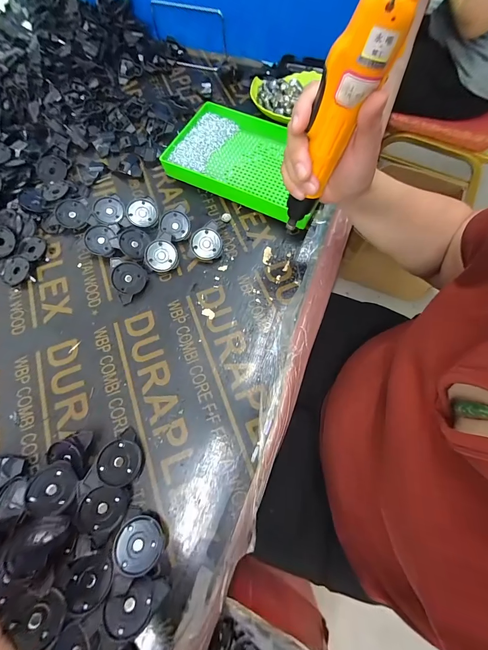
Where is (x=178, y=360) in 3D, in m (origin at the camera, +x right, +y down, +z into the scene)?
(-0.080, 0.039, 0.380)

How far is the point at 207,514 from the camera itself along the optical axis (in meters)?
0.333

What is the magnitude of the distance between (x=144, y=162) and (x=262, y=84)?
0.254 metres

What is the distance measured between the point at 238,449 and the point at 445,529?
0.194 metres

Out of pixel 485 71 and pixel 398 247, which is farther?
pixel 485 71

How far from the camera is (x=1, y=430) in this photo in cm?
36.2

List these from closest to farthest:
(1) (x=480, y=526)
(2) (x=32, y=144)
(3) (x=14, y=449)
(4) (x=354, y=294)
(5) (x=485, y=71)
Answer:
1. (1) (x=480, y=526)
2. (3) (x=14, y=449)
3. (2) (x=32, y=144)
4. (5) (x=485, y=71)
5. (4) (x=354, y=294)

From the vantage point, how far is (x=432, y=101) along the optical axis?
2.814 ft

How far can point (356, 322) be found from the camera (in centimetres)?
55.5

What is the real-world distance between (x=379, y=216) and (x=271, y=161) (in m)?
0.212

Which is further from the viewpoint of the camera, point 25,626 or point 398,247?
point 398,247

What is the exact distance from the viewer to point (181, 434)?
1.163 ft

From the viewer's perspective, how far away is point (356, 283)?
44.71 inches

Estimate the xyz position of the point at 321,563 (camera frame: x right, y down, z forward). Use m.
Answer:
(0.107, 0.318, 0.453)

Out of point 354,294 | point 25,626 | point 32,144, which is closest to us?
point 25,626

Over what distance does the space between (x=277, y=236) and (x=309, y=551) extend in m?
0.441

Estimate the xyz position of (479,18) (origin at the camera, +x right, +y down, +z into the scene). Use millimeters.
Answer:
(595, -776, 646)

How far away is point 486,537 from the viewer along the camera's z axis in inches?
7.41

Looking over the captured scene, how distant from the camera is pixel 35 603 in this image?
0.281 metres

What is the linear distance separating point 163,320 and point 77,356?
112mm

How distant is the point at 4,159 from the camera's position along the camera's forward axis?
0.429 meters

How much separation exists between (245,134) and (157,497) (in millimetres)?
525
